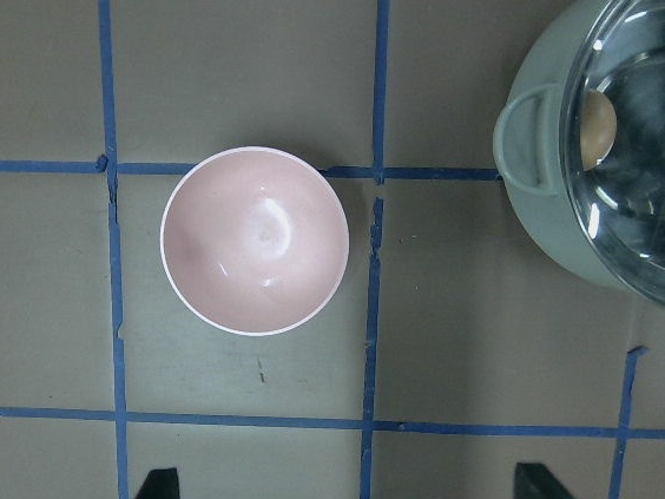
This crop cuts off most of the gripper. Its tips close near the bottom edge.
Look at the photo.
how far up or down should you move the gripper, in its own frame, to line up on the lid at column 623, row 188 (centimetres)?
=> Up 10.3 cm.
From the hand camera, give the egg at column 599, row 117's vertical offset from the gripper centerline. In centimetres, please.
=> Up 15.1 cm.
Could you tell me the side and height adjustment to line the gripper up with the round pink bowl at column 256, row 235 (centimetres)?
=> Left 5.4 cm and up 6.4 cm.
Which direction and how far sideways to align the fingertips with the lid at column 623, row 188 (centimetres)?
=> Right 24.1 cm.
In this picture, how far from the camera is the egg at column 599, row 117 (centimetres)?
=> 39.4 cm.
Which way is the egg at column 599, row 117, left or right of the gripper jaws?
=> Right.
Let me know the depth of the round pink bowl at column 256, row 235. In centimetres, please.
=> 49.1 cm.
